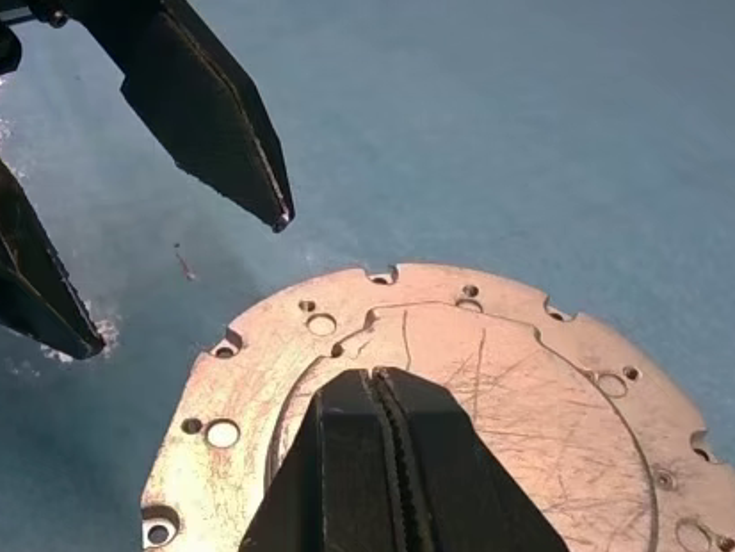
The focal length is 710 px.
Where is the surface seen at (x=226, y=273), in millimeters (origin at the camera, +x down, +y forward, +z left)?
(-1, 233, 47)

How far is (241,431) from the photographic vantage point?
105 mm

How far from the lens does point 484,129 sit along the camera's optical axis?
0.327 m

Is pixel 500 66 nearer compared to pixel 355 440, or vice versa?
pixel 355 440

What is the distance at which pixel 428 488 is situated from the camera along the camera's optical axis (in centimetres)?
7.0

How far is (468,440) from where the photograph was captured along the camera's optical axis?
0.076 metres

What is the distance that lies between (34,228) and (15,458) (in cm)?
9.7

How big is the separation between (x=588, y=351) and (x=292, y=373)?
51 mm

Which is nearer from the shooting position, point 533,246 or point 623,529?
point 623,529

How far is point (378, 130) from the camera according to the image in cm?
31.6

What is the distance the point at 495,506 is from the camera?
0.068 m

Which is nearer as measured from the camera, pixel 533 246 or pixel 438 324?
pixel 438 324

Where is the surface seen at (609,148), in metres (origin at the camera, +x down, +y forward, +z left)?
(-0.055, 0.325, -0.105)

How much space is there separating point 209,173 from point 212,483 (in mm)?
85

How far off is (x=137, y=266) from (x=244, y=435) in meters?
0.140

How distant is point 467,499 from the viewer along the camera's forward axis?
0.226 feet

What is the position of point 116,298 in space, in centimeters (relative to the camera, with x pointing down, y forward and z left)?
(0.7, 21.9, 8.0)

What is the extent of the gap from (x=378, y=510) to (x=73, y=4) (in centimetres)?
14.6

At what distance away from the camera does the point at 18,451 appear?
0.588 feet

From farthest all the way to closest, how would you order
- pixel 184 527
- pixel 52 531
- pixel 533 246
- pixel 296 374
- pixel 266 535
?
1. pixel 533 246
2. pixel 52 531
3. pixel 296 374
4. pixel 184 527
5. pixel 266 535

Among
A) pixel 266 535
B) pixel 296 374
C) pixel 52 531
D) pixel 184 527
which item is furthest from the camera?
pixel 52 531

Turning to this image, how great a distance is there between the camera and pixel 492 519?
67mm
